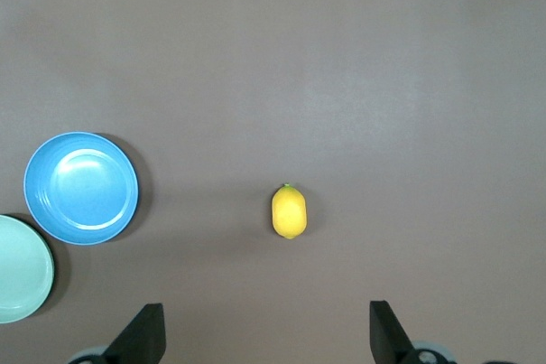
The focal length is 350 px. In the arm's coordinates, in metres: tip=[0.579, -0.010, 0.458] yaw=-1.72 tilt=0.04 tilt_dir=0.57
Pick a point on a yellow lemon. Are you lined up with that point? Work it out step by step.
Yellow lemon: pixel (290, 211)
Where the gripper would land: (288, 194)
Error right in the picture ≈ 0.003 m
Error up in the picture ≈ -0.026 m
Picture right, in the arm's axes = (cos(yaw), sin(yaw)) = (cos(-1.72), sin(-1.72)) = (-0.149, -0.989)
Picture up, in the arm's axes = (-sin(yaw), cos(yaw)) = (0.989, -0.149)
Move = error right * picture right + error up * picture up = 0.003 * (-0.149, -0.989) + (-0.026) * (0.989, -0.149) = (-0.026, 0.001) m
Goal = tip + move = (0.579, -0.010) + (-0.026, 0.001) = (0.553, -0.009) m
Length of the move = sqrt((-0.026)^2 + 0.001^2) = 0.026 m
Lined up (within 0.02 m)? 0.026 >= 0.02, so no
